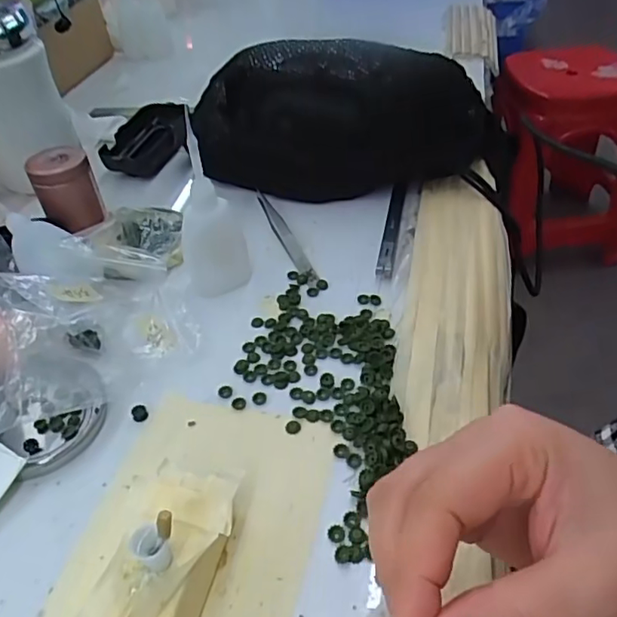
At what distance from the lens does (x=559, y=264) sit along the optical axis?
58.92 inches

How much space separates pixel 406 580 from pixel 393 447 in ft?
0.430

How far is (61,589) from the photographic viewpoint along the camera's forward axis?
0.260 meters

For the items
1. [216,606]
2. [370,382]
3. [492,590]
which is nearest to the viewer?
[492,590]

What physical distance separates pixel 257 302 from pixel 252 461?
0.412 ft

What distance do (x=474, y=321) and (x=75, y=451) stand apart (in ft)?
0.813

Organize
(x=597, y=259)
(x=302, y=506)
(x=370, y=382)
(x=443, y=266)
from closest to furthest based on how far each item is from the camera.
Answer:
(x=302, y=506), (x=370, y=382), (x=443, y=266), (x=597, y=259)

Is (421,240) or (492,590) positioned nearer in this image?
(492,590)

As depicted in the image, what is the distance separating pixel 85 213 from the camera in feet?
1.449

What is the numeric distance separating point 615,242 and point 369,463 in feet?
4.819

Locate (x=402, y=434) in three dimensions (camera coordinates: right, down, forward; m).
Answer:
(0.050, 0.067, 0.302)

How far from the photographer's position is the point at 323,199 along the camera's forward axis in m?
0.480

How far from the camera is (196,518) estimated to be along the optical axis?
0.246 metres

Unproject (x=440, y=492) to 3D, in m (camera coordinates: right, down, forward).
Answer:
(0.041, 0.057, 0.176)

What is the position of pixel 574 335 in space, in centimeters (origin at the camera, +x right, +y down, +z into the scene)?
(68.8, 6.9, 147.4)

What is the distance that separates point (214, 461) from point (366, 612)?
0.107 metres

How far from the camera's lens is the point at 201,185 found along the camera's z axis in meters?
0.355

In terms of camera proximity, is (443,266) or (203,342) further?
(443,266)

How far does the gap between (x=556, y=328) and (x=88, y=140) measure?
126.9cm

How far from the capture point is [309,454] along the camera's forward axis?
0.304 metres

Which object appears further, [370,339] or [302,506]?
[370,339]

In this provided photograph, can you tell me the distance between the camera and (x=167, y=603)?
0.220 metres

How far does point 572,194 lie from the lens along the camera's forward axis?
5.262 ft
